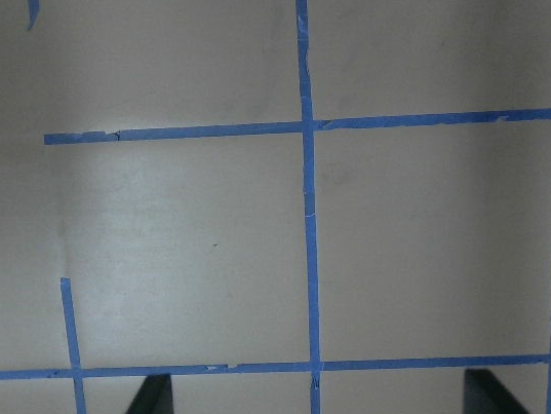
The camera is separated from the surface at (430,316) by forty-seven centimetres.
The surface at (260,77) has a depth from the camera of forty-four centimetres.
The surface at (290,34) appears at a camera distance of forty-three centimetres.
